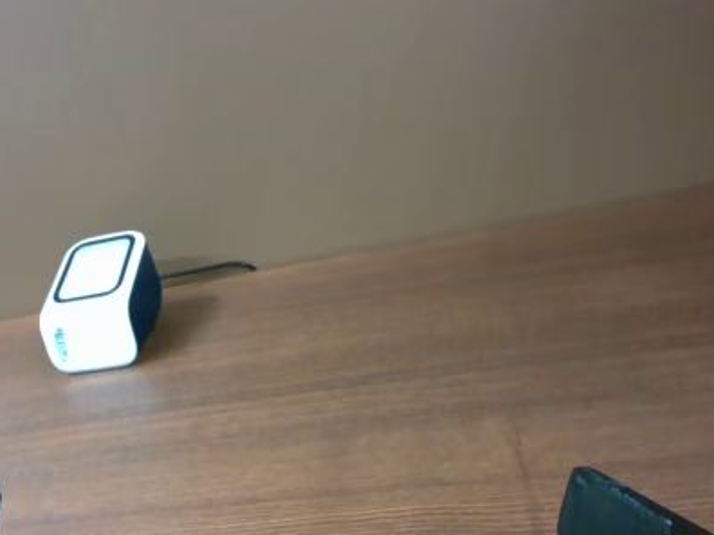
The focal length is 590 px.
Question: Tell me the width of the white barcode scanner in the real world. Give it in metres.
Answer: 0.115 m.

Question: How far into the scene is the white barcode scanner, counting from the camera? Give it in metres.
Answer: 0.511 m.

